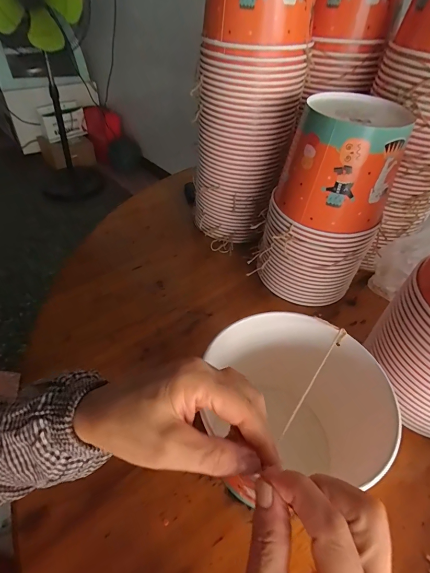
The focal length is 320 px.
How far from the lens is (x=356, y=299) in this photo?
1.761 feet

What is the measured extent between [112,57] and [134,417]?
2.480 m

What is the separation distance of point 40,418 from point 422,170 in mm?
547

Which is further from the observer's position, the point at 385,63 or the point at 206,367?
the point at 385,63

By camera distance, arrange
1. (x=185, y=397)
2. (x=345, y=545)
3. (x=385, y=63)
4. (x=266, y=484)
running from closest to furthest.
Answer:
(x=345, y=545)
(x=266, y=484)
(x=185, y=397)
(x=385, y=63)

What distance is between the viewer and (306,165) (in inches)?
15.61

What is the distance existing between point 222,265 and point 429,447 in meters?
0.387

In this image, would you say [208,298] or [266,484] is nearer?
[266,484]

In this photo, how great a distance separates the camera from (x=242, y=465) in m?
0.188

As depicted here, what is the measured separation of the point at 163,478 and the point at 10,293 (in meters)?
1.584

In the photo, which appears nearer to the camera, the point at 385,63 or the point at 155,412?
the point at 155,412

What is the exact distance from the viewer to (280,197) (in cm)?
46.0

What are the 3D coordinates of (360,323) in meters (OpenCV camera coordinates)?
(0.231, 0.058, 0.503)

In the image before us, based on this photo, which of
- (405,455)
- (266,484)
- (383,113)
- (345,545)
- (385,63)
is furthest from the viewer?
(385,63)

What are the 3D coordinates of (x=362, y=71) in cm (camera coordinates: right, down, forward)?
(22.4, -32.7, 48.3)

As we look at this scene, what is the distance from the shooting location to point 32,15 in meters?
1.463

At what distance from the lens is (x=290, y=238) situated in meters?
0.457

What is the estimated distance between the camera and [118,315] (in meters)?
0.478

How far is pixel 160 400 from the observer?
187 mm

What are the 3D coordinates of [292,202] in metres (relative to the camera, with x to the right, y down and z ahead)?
(0.105, -0.113, 0.431)

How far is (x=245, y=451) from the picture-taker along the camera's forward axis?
0.190 m

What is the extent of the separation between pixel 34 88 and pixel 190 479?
256.6cm

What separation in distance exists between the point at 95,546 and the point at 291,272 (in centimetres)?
40.2
